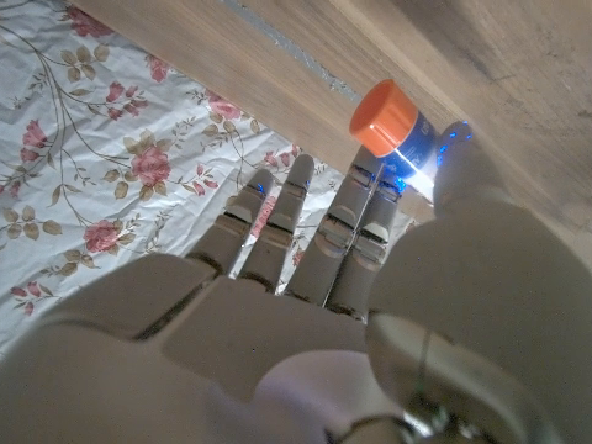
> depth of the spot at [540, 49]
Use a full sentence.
The range from the camera to the spot at [540, 49] is 14.3cm.
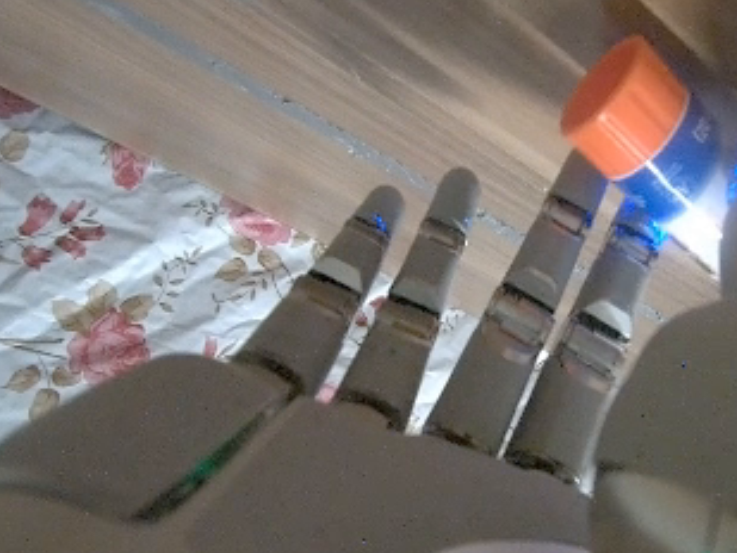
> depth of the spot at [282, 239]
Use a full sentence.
The range from the camera to the spot at [282, 239] is 51.5cm.
